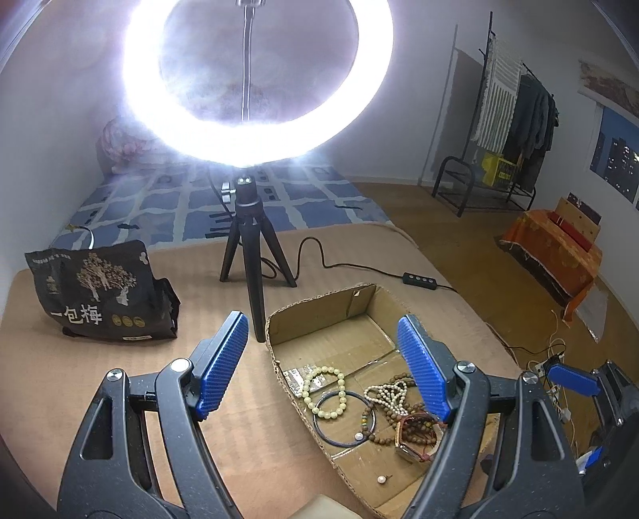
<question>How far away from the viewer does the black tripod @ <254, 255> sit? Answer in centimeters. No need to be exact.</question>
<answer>28 centimeters</answer>
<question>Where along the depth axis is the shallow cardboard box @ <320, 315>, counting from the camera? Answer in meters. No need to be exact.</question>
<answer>0.31 meters</answer>
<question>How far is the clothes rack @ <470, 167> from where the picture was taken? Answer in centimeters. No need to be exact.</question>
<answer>144 centimeters</answer>
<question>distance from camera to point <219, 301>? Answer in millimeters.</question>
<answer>348 millimeters</answer>
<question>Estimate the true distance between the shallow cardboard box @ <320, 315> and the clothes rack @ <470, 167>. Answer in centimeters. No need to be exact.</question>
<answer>169 centimeters</answer>
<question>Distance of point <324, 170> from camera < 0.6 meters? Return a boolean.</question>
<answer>false</answer>
